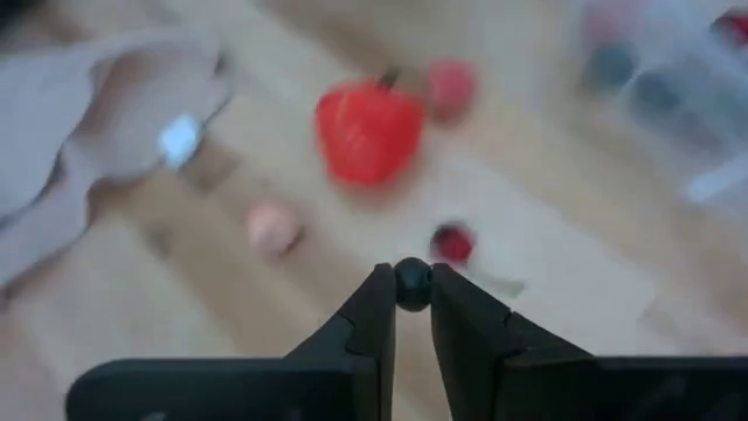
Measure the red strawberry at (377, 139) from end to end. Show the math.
Real span ~ 5.7 cm
Edges: (315, 112), (414, 155)
Span in pixels = sqrt((414 - 315)**2 + (155 - 112)**2) = 108 px
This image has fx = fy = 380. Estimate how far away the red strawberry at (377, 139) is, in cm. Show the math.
Depth = focal length * real span / span in pixels = 380 * 5.7 / 108 = 20.1 cm
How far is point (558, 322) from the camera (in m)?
0.192
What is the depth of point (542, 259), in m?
0.202
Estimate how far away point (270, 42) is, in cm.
27.7
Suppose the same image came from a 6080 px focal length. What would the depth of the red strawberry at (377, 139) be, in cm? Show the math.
Depth = focal length * real span / span in pixels = 6080 * 5.7 / 108 = 320.9 cm
